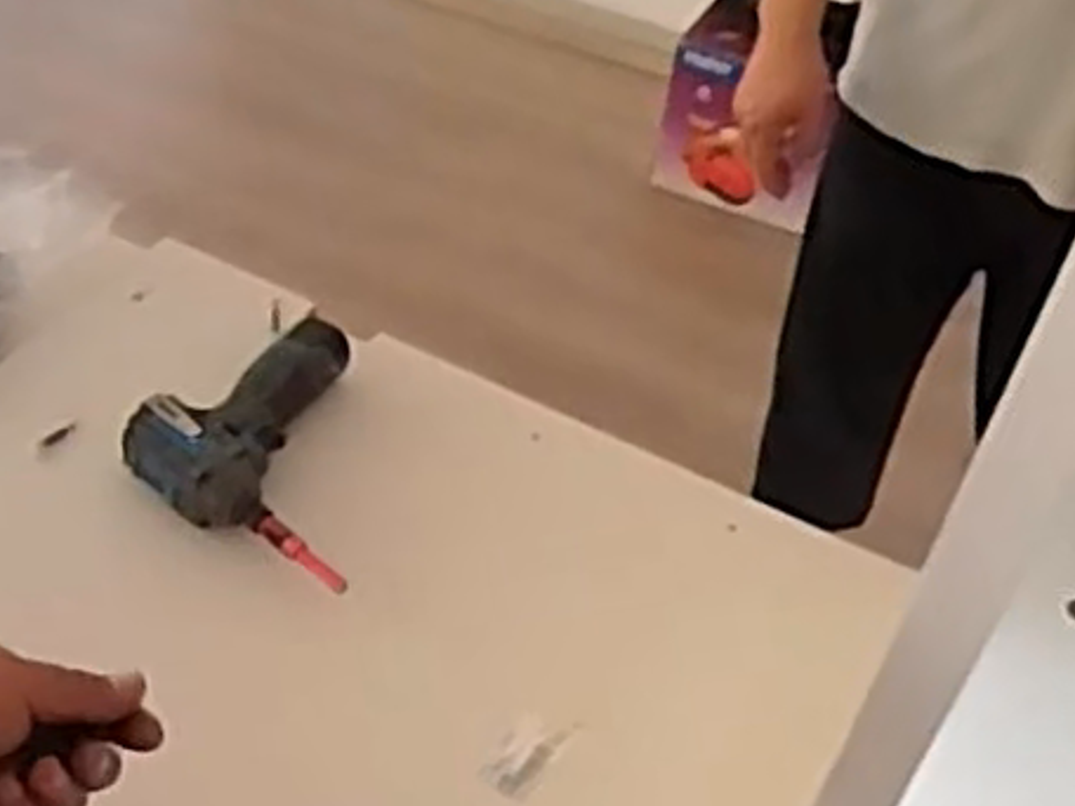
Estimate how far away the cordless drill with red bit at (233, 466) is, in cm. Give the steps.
Opposite edges: (314, 313), (314, 578)
Actual size ≈ 19.6 cm
Size in the image = 578 − 313 = 265 px
Focal length ≈ 1530 px
Depth = focal length × actual size / size in the image = 1530 × 19.6 / 265 = 113.2 cm
